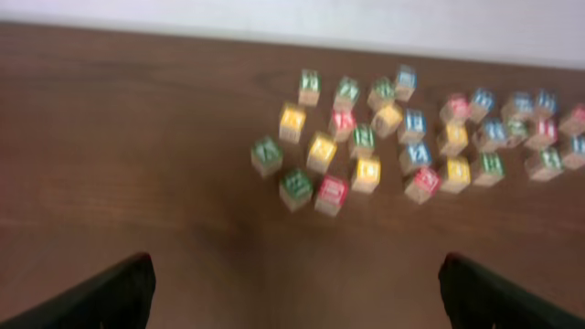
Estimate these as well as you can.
(1) From where this photo was taken, how far away is the surface at x=208, y=230 in inches?
Solution: 13.8 inches.
(2) From where this photo was taken, how far away is the surface at x=73, y=116 in inches?
Solution: 16.3 inches.
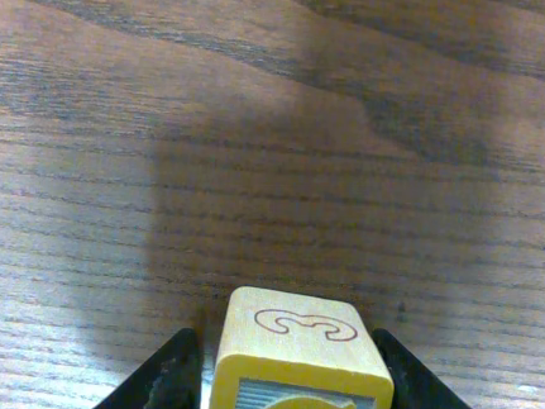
(3) From where this photo was taken, how far away is the surface at x=511, y=17 in inches?
Solution: 3.4 inches.
(4) From where this photo was taken, how far away is the surface at x=452, y=13 in inches?
Solution: 3.4 inches.
